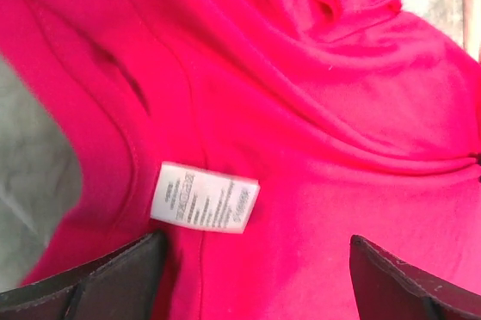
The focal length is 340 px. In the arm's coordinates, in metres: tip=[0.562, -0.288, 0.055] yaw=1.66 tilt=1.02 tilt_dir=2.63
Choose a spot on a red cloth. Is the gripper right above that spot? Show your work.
Red cloth: pixel (330, 97)
Spot straight below the gripper: (233, 235)
Gap right in the picture ≈ 0.080 m
Gap up in the picture ≈ 0.077 m
Picture right, in the arm's axes = (cos(yaw), sin(yaw)) = (cos(1.66), sin(1.66)) = (-0.089, 0.996)
Picture up, in the arm's axes = (-sin(yaw), cos(yaw)) = (-0.996, -0.089)
Move = gap right * picture right + gap up * picture up = 0.080 * (-0.089, 0.996) + 0.077 * (-0.996, -0.089) = (-0.084, 0.073) m
Goal = tip + move = (0.562, -0.288) + (-0.084, 0.073) = (0.478, -0.215) m
Distance to move = sqrt((-0.084)^2 + 0.073^2) = 0.111 m
Lined up (within 0.02 m)? 0.111 >= 0.02, so no
